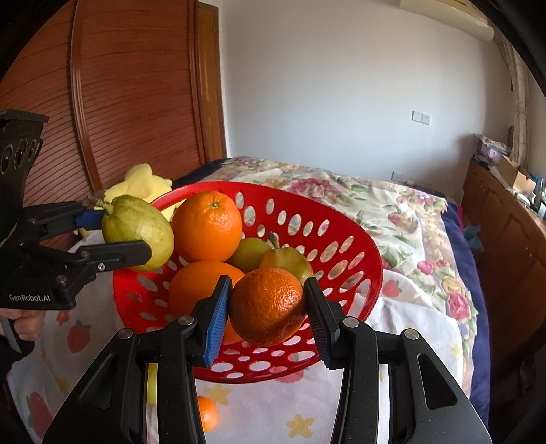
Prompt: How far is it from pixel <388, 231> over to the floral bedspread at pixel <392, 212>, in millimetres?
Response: Somewhere around 168 millimetres.

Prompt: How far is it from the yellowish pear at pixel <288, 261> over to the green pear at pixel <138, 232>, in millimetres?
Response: Somewhere around 134 millimetres.

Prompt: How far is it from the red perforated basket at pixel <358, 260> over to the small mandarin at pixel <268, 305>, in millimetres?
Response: Somewhere around 113 millimetres.

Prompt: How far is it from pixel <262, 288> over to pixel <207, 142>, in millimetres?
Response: Somewhere around 1294 millimetres.

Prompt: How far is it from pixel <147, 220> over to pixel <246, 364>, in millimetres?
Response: Somewhere around 126 millimetres.

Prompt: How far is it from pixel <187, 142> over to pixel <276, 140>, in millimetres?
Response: Somewhere around 1109 millimetres.

